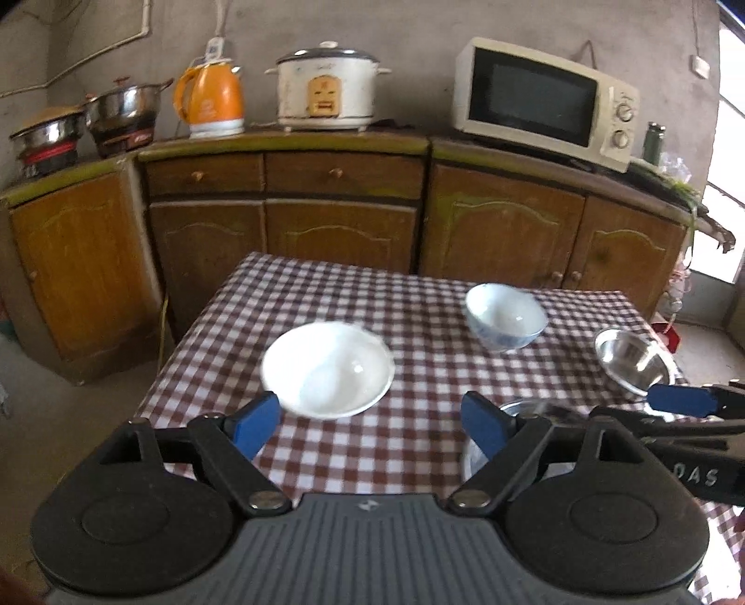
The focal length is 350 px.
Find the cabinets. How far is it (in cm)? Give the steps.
Position in the image: (345, 219)
Endpoints: (265, 225), (414, 240)
Span in pixels = sqrt((414 - 265)**2 + (240 - 225)**2) = 150 px
Actual span ~ 36.8 cm
Distance = focal length * actual span / span in pixels = 350 * 36.8 / 150 = 85.9 cm
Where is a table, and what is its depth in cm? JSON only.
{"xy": [326, 289], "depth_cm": 62.2}
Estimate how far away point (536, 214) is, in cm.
71.2
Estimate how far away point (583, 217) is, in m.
0.695
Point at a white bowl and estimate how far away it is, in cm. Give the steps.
Position in the image: (328, 370)
Endpoints: (260, 374), (394, 367)
Span in pixels = sqrt((394 - 260)**2 + (374 - 367)**2) = 134 px
Actual span ~ 15.4 cm
Distance = focal length * actual span / span in pixels = 350 * 15.4 / 134 = 40.2 cm
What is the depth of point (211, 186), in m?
0.765
